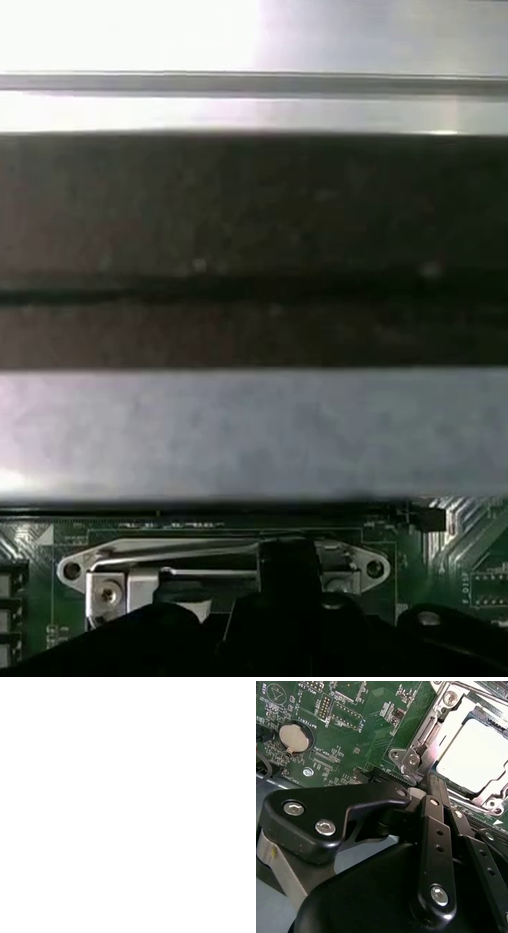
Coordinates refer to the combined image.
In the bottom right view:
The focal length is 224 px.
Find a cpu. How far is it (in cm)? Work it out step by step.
Pixel: (476, 756)
Edges: (458, 785), (495, 731)
Apparent size = sqrt((495 - 458)^2 + (785 - 731)^2) = 65 px
Actual size: about 4.3 cm
Depth = focal length * actual size / apparent size = 224 * 4.3 / 65 = 14.8 cm
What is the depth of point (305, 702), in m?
0.14
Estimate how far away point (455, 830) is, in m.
0.11
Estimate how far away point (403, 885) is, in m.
0.07
